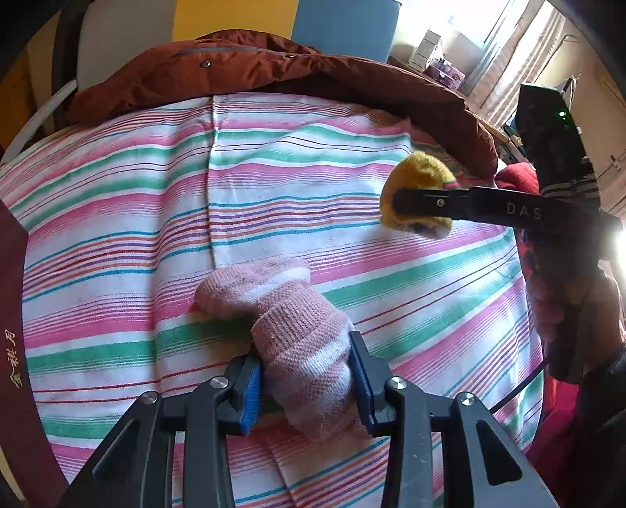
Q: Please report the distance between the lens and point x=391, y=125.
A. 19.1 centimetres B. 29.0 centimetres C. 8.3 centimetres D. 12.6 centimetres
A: B
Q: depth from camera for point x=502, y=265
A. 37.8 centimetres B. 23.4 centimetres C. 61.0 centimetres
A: B
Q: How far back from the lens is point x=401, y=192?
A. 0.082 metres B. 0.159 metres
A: B
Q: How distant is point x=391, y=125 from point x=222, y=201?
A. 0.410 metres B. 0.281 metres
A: B
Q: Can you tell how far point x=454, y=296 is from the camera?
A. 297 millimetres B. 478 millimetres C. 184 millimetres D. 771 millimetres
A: C
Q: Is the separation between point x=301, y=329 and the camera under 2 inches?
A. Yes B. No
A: B
